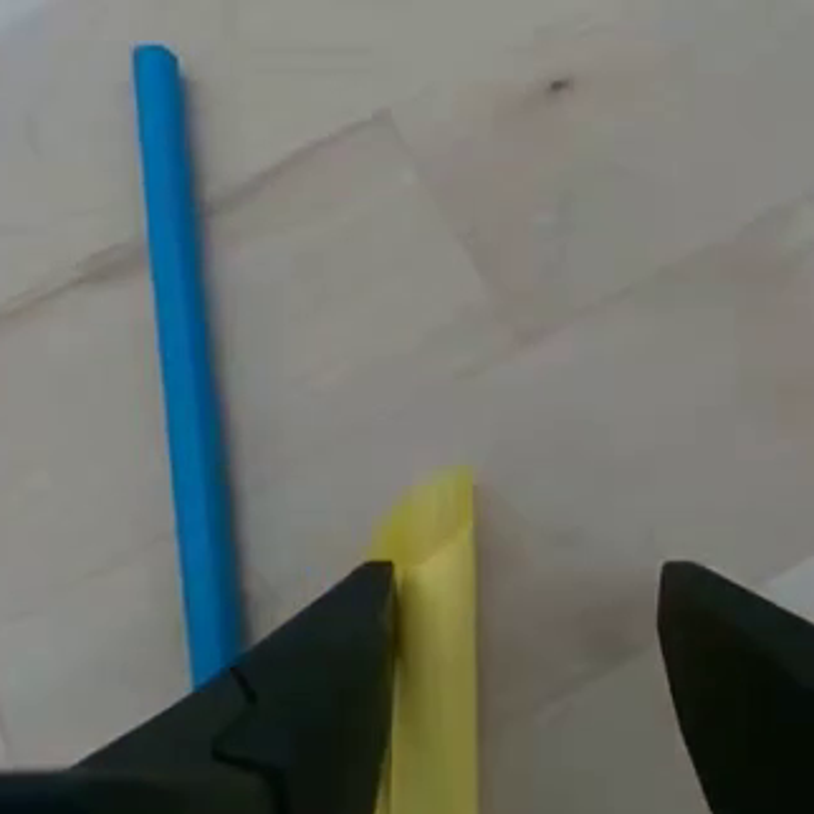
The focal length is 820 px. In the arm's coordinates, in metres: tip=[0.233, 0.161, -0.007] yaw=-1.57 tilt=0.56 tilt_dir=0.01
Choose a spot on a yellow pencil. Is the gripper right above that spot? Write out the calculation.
Yellow pencil: pixel (428, 686)
Going straight down, the gripper lands at: (531, 606)
Error right in the picture ≈ -0.014 m
Error up in the picture ≈ -0.011 m
Picture right, in the arm's axes = (cos(yaw), sin(yaw)) = (cos(-1.57), sin(-1.57)) = (0.001, -1.000)
Picture up, in the arm's axes = (-sin(yaw), cos(yaw)) = (1.000, 0.001)
Move = error right × picture right + error up × picture up = -0.014 × (0.001, -1.000) + (-0.011) × (1.000, 0.001) = (-0.011, 0.014) m
Goal = tip + move = (0.233, 0.161) + (-0.011, 0.014) = (0.222, 0.175) m
Distance to move = √((-0.011)² + 0.014²) = 0.018 m
Lined up (within 0.02 m)? 0.018 < 0.02, so yes
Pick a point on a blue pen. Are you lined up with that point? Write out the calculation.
Blue pen: pixel (183, 355)
Going straight down, the gripper lands at: (531, 606)
Error right in the picture ≈ -0.050 m
Error up in the picture ≈ 0.035 m
Picture right, in the arm's axes = (cos(yaw), sin(yaw)) = (cos(-1.57), sin(-1.57)) = (0.001, -1.000)
Picture up, in the arm's axes = (-sin(yaw), cos(yaw)) = (1.000, 0.001)
Move = error right × picture right + error up × picture up = -0.050 × (0.001, -1.000) + 0.035 × (1.000, 0.001) = (0.035, 0.050) m
Goal = tip + move = (0.233, 0.161) + (0.035, 0.050) = (0.268, 0.211) m
Distance to move = √(0.035² + 0.050²) = 0.061 m
Lined up (within 0.02 m)? 0.061 ≥ 0.02, so no
